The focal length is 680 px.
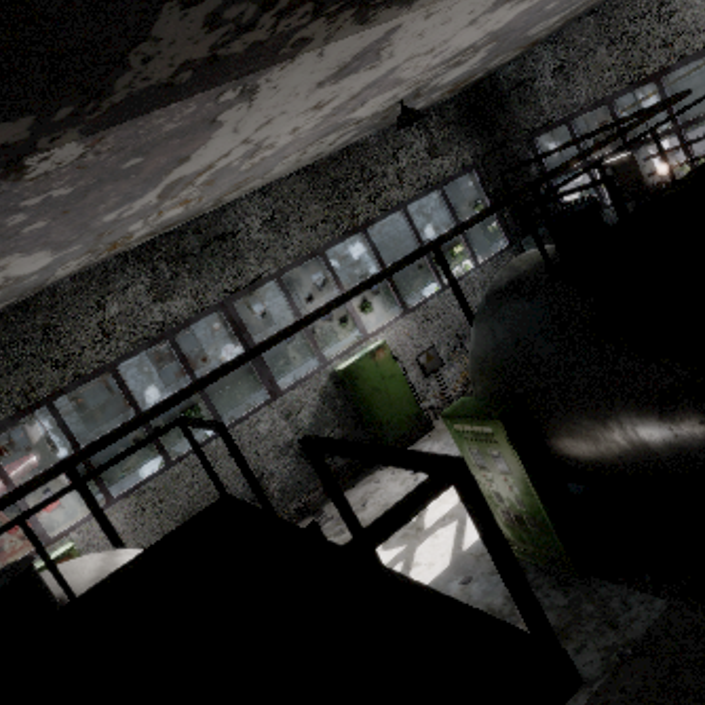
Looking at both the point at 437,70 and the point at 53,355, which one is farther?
the point at 53,355

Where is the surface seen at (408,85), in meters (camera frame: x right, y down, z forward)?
(0.96, -4.52, 11.30)

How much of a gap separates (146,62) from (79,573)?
4.91 meters

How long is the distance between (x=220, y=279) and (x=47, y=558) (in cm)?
1036

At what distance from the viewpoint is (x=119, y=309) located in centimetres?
1375

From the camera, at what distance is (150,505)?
13.8m

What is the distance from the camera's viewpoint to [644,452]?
7434mm

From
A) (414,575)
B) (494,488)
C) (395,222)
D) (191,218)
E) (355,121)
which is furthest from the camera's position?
(395,222)

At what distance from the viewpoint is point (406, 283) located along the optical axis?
3996 cm

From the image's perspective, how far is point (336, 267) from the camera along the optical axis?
1665 inches

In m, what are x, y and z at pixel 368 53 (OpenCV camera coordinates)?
(0.18, -3.24, 7.24)

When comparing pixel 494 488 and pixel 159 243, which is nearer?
pixel 494 488

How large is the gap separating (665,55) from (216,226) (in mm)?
10008

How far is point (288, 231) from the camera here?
15470 millimetres

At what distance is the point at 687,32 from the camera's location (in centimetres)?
1301

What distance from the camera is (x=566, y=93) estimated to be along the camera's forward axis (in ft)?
52.1

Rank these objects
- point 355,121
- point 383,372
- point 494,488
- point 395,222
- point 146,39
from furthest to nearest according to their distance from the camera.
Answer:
point 395,222
point 383,372
point 355,121
point 494,488
point 146,39

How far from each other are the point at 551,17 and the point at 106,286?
998 centimetres

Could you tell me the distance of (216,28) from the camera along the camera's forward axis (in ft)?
13.9

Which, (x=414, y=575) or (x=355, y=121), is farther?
(x=355, y=121)

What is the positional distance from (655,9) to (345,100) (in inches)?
314

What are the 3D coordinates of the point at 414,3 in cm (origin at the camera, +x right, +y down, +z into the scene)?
(58, -321, 613)

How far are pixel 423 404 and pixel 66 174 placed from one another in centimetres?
1217
